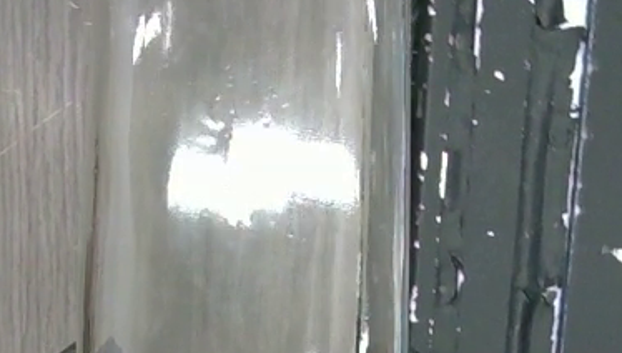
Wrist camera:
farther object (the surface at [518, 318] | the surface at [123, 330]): The surface at [518, 318]
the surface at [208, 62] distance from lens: 0.14 metres
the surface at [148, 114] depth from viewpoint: 0.14 metres
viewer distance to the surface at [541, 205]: 0.29 metres
